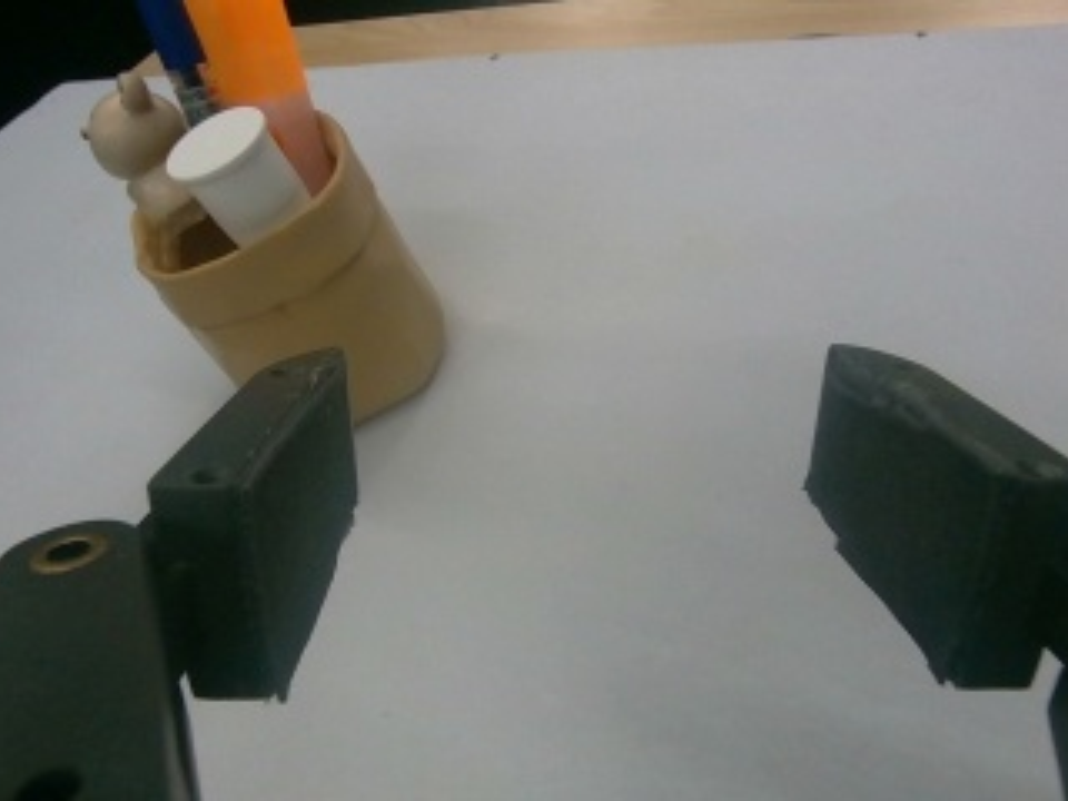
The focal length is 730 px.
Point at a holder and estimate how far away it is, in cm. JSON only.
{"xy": [325, 288], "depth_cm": 19.5}
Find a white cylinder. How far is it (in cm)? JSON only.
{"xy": [225, 161], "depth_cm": 16.7}
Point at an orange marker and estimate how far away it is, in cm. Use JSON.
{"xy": [275, 75], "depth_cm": 19.9}
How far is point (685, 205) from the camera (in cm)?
26.3
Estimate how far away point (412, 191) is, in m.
0.321
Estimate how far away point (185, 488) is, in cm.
6.8
